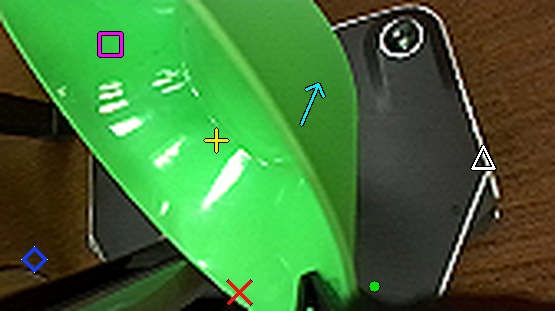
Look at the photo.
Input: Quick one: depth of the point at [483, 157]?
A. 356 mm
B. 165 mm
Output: A. 356 mm
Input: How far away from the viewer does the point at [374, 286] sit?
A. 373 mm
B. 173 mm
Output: A. 373 mm
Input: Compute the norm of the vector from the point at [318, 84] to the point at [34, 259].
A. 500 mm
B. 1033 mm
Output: B. 1033 mm
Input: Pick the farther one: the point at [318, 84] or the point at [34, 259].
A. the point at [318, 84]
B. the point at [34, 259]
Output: B. the point at [34, 259]
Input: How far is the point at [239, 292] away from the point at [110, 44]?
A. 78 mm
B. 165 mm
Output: B. 165 mm
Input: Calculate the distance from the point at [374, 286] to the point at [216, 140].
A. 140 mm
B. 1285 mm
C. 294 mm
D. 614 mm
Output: C. 294 mm
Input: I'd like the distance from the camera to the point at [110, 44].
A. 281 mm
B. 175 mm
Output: B. 175 mm
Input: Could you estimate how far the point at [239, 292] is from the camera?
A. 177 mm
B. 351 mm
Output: A. 177 mm
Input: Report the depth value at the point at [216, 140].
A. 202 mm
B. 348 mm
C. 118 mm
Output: A. 202 mm
